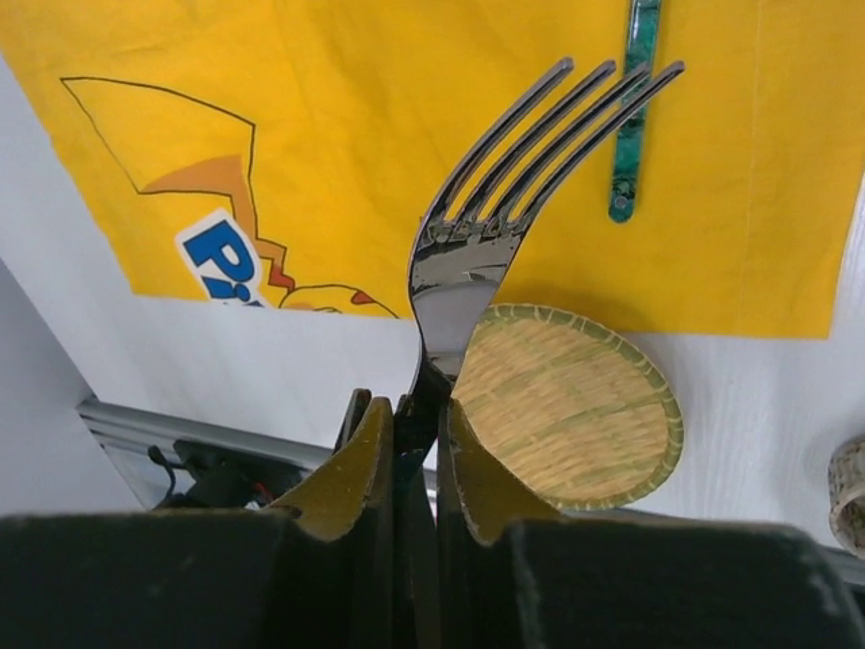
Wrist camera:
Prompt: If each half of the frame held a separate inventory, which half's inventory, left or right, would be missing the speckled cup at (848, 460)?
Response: left

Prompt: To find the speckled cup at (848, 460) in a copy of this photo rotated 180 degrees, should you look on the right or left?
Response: left

